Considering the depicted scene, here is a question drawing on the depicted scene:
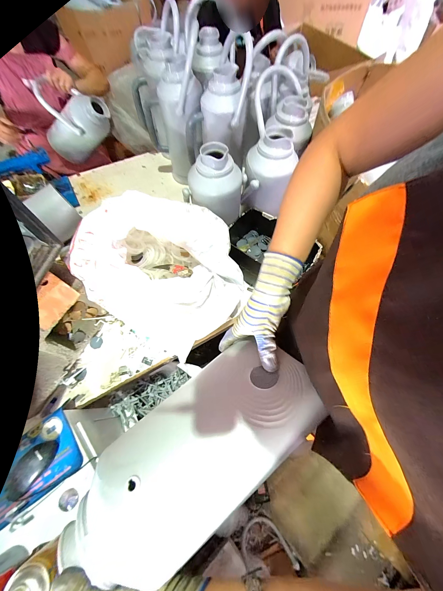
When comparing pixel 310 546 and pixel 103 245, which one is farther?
pixel 310 546

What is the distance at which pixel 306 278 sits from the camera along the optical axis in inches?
13.78

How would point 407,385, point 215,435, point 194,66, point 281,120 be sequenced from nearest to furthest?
point 407,385
point 215,435
point 281,120
point 194,66

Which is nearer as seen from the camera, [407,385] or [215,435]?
[407,385]

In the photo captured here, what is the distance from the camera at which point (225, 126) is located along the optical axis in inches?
32.09

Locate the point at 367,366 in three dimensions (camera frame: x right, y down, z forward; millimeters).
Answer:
(99, 48, 149)

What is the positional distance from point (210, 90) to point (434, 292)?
0.908 m

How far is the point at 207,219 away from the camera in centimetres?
64.3

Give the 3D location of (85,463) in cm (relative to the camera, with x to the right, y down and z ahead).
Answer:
(-32.1, 39.8, 51.9)

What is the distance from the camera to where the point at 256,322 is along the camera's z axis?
0.316 m

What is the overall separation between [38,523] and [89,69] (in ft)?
5.020

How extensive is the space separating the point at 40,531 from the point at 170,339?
0.482m

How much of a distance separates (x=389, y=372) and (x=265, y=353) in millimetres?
183

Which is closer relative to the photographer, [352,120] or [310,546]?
[352,120]

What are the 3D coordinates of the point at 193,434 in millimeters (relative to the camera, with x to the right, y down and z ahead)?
(-33, 165, 261)

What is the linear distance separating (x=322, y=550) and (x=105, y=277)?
149.4 centimetres

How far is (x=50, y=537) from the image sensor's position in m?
0.460

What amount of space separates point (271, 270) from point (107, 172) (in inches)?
44.09

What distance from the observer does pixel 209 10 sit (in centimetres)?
83.4

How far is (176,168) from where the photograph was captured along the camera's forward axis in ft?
3.269

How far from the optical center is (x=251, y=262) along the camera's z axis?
66.6 cm

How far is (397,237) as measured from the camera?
0.496 feet

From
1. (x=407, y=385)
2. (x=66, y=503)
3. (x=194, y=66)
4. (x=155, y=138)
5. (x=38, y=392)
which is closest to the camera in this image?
(x=407, y=385)
